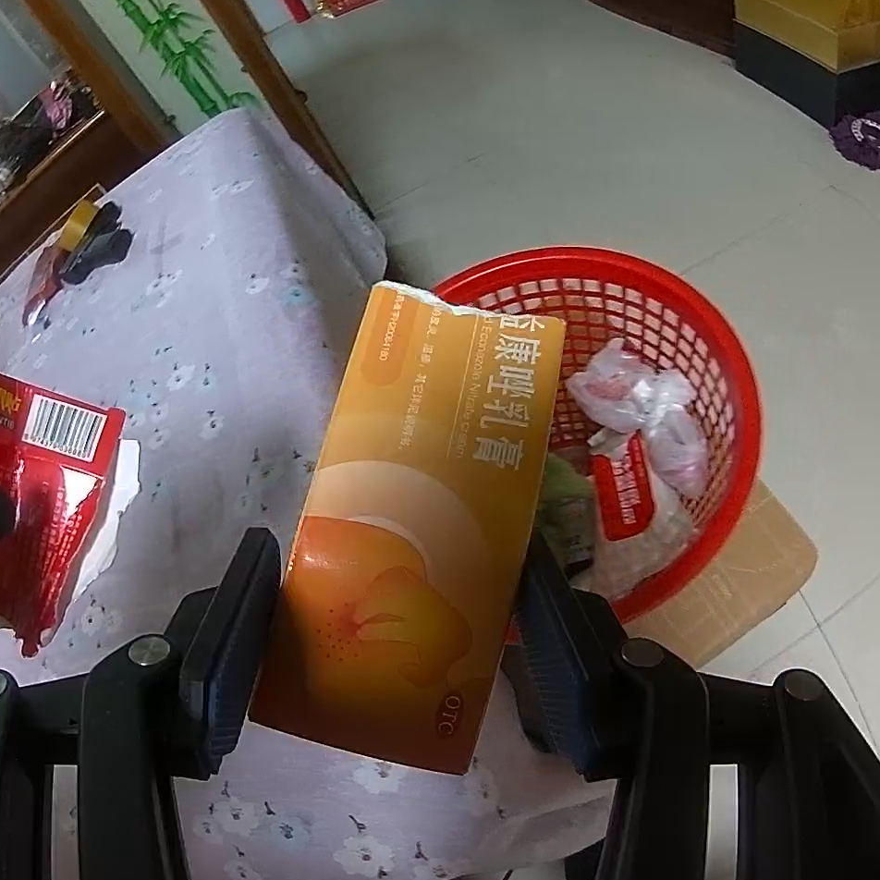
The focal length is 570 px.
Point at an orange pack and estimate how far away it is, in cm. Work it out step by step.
Position in the image: (418, 516)
Edges: (307, 498), (524, 553)
Apparent span = sqrt((524 - 307)^2 + (553 - 498)^2) = 224 px
Actual span ≈ 4.4 cm
Depth = focal length * actual span / apparent span = 570 * 4.4 / 224 = 11.2 cm
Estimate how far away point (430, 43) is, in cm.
240.0
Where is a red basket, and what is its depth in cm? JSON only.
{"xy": [608, 295], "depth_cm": 29.5}
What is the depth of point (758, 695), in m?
0.063
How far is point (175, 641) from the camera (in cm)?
7.8
